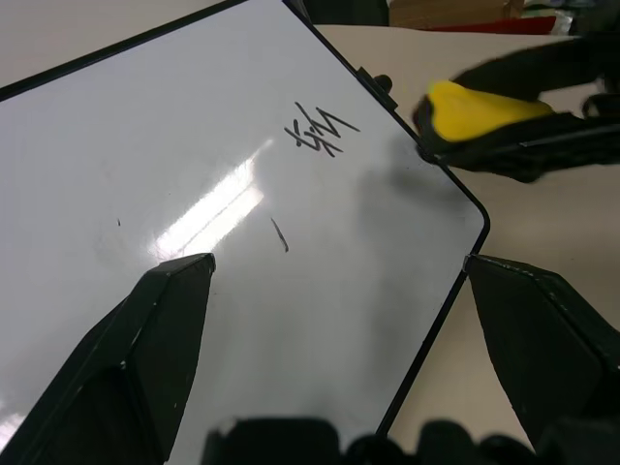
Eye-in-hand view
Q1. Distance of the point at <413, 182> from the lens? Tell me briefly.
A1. Around 0.217 meters.

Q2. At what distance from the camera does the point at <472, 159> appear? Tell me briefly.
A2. About 0.158 meters.

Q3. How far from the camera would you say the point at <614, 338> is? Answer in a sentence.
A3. It's about 0.063 meters away.

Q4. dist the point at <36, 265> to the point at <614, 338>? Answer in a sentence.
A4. My estimate is 0.153 meters.

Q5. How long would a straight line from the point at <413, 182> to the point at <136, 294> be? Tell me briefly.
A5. 0.176 meters

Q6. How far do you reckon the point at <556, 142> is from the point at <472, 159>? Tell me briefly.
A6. Best guess: 0.030 meters.

